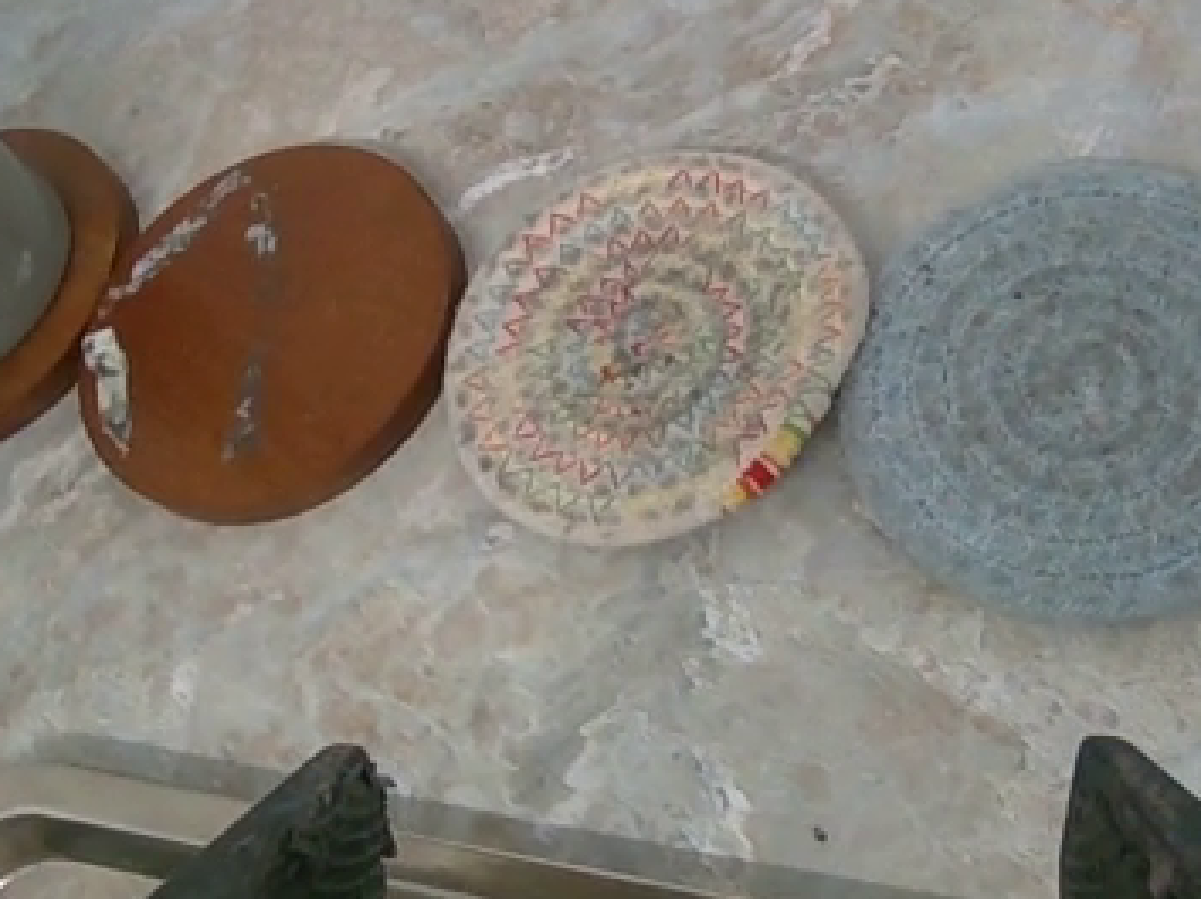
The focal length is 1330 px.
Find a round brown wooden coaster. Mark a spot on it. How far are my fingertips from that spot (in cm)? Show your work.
Where the fingertips would meet: at (723, 816), depth ≈ 9.5 cm
Round brown wooden coaster: at (266, 334), depth ≈ 34.7 cm
Forward = object depth − fingertip depth = 34.7 − 9.5 = 25.2 cm
Right of the fingertips ≈ -11.4 cm
Down from the fingertips ≈ -3.4 cm
Distance = √(forward² + right² + down²) = √(25.2² + (-11.4)² + (-3.4)²) = 27.9 cm
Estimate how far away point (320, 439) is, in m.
0.327
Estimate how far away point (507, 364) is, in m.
0.327
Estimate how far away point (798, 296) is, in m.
0.311
